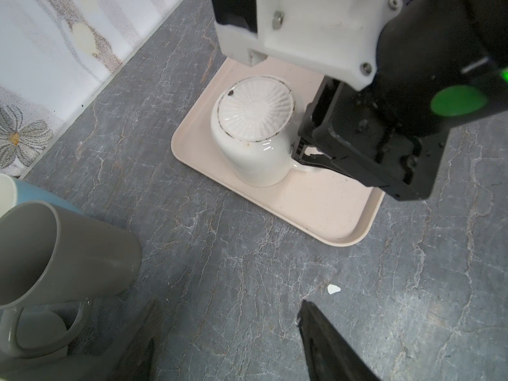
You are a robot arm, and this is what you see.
Query: How far ahead along the tool axis is the grey mug near (54, 273) from the TCP? (in centimetres)
Result: 6 centimeters
Query: How big is the sideways gap from the hand to the beige tray near (321, 201), and which way? (in centimetres)
Result: 11 centimeters to the right
Query: Is the grey mug near (54, 273) left or right of the gripper, and by how much? (in centimetres)
Result: 14 centimeters to the left
Query: Question for the scene: gripper goes 10 centimeters ahead in its facing direction — is the beige tray near (321, 201) still beyond it? Reply YES or NO.
Result: YES
